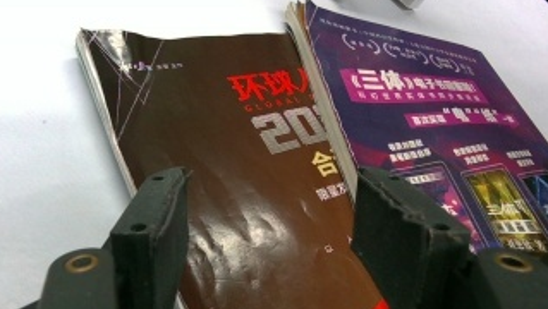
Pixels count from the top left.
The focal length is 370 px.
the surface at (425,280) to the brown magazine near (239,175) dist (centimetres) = 10.0
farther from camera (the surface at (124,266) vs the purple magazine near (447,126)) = purple magazine near (447,126)
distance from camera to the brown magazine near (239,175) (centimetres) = 16.3
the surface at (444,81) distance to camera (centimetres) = 26.9
